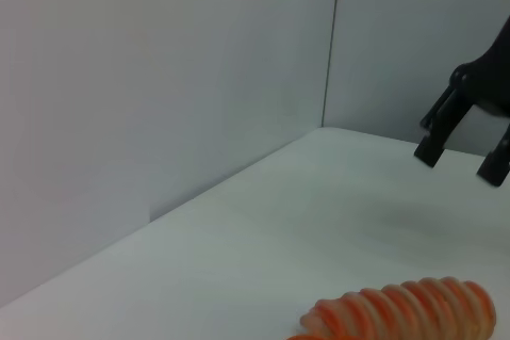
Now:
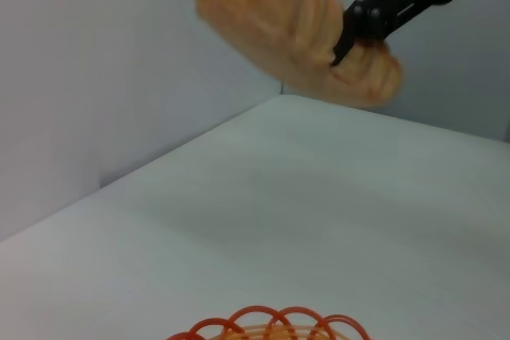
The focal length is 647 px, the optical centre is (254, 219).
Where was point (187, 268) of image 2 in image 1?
[236, 297]
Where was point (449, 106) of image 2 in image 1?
[492, 133]
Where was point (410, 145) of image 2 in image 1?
[453, 173]
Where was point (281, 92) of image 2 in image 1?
[322, 124]
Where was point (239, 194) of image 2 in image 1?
[283, 225]
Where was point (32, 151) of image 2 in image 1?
[88, 188]
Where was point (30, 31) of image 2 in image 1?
[87, 76]
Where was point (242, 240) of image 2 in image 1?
[288, 270]
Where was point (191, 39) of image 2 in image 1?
[235, 77]
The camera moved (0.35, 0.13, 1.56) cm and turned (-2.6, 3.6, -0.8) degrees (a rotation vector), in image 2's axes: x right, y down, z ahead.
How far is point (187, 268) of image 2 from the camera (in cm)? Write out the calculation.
Same point in image 1: (236, 297)
Lens distortion: small
Corrected for the turn = (236, 297) rotated by (2.6, -3.6, 0.8) degrees = (194, 267)
Disparity in x = 194 - 187 = 7 px, too small to triangulate
Depth by eye ≈ 49.0 cm
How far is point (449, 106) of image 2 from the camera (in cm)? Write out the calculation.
Same point in image 1: (492, 133)
Lens distortion: small
Corrected for the turn = (492, 133) rotated by (2.6, -3.6, 0.8) degrees = (450, 108)
Disparity in y = 108 - 106 = 2 px, too small to triangulate
Depth by eye ≈ 83.9 cm
